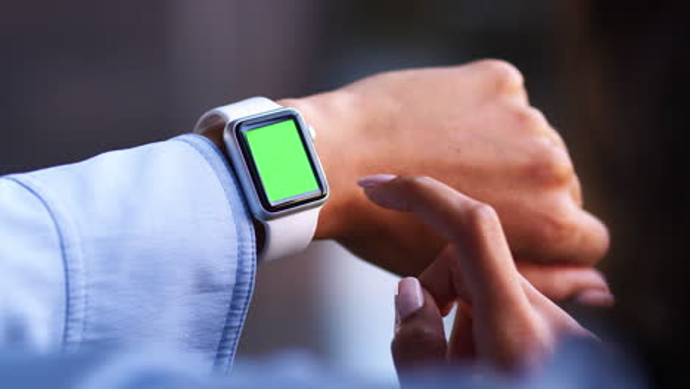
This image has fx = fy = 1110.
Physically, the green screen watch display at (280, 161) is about 3.5 cm in length.
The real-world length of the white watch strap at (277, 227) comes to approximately 6.1 cm.
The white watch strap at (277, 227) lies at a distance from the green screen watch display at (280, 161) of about 2.5 cm.
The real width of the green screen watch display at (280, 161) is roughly 2.4 cm.
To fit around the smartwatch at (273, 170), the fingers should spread 3.1 cm.
